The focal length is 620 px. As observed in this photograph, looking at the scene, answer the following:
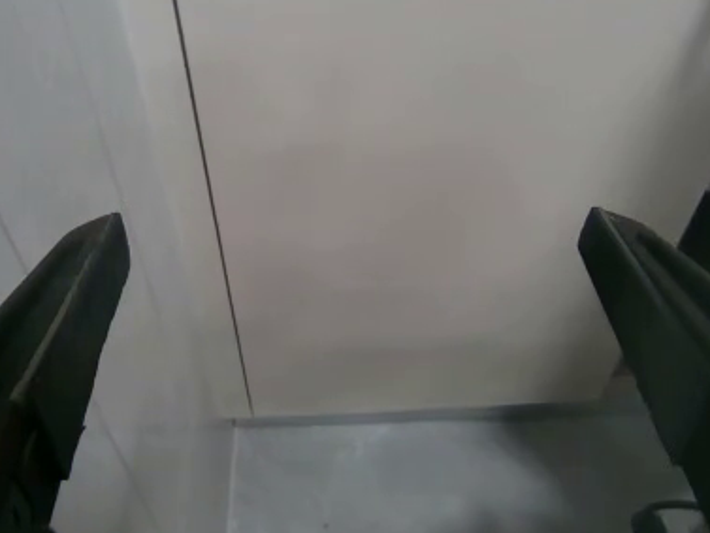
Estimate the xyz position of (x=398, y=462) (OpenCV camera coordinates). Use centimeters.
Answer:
(5.4, 24.7, 77.7)

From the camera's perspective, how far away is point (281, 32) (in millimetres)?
411

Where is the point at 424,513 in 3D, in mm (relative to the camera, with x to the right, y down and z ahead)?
(83, 296, 740)

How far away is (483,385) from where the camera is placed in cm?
74.6

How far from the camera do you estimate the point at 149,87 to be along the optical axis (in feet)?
1.44

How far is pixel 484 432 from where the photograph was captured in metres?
0.82

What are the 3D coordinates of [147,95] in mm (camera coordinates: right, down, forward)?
(-153, -127, 442)

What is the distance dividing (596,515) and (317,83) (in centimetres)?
62.4

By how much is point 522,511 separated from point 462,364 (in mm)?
205

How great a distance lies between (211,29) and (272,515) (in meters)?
0.55

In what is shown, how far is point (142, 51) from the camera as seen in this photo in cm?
42.4

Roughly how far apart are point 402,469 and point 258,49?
55.2 cm

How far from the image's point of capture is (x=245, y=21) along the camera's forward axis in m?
0.41

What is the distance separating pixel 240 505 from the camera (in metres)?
0.73

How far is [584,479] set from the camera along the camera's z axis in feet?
2.58

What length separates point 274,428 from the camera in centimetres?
79.2

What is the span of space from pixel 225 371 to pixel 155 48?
0.38m

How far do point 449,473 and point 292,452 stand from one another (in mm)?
197
